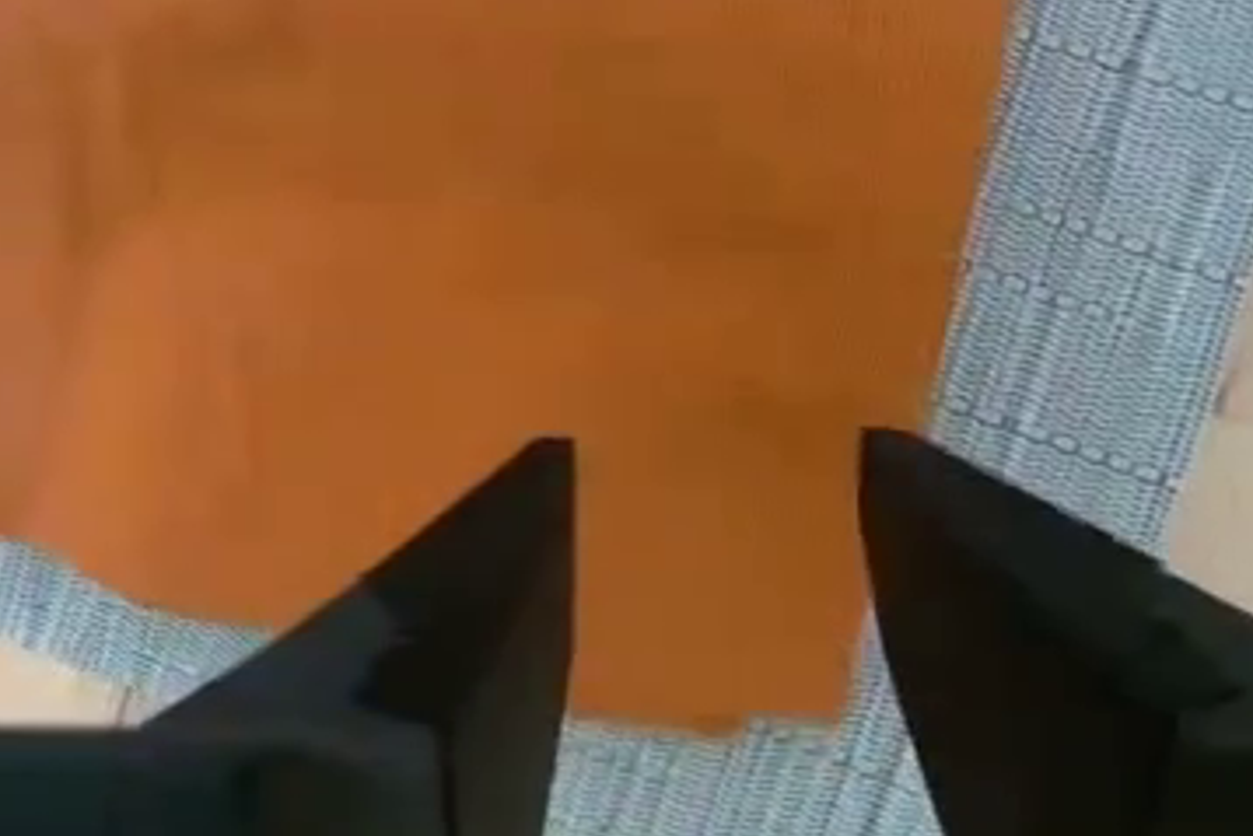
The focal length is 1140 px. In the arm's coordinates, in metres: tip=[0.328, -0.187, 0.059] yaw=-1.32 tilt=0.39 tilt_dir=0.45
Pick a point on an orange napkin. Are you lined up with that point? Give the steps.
Orange napkin: at (246, 222)
Going straight down, the gripper lands at: (722, 427)
Offset right in the picture: about -0.075 m
Offset up in the picture: about 0.033 m
Picture right, in the arm's axes = (cos(yaw), sin(yaw)) = (cos(-1.32), sin(-1.32)) = (0.248, -0.969)
Picture up, in the arm's axes = (-sin(yaw), cos(yaw)) = (0.969, 0.248)
Move = offset right * picture right + offset up * picture up = -0.075 * (0.248, -0.969) + 0.033 * (0.969, 0.248) = (0.013, 0.081) m
Target = tip + move = (0.328, -0.187) + (0.013, 0.081) = (0.341, -0.106) m
Distance to move = sqrt(0.013^2 + 0.081^2) = 0.082 m
Lined up (within 0.02 m)? 0.082 >= 0.02, so no
